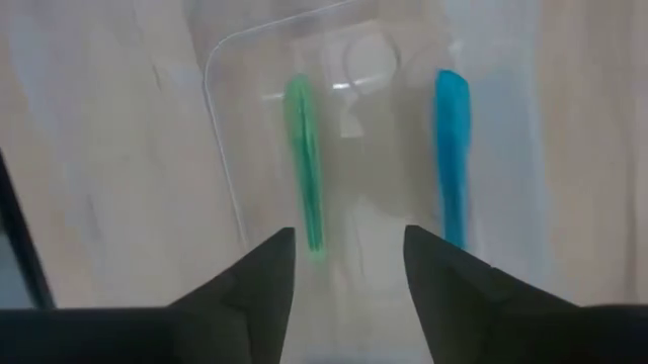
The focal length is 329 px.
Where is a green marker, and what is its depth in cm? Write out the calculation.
Position in the image: (303, 161)
Edges: (293, 77), (321, 251)
Apparent size = sqrt((321 - 293)^2 + (251 - 77)^2) = 176 px
True size ≈ 8.8 cm
Depth = focal length * true size / apparent size = 329 * 8.8 / 176 = 16.5 cm
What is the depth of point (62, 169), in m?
0.199
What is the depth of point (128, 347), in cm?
3.6
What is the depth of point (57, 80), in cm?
18.6
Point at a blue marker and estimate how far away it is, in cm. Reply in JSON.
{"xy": [452, 152], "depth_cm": 13.9}
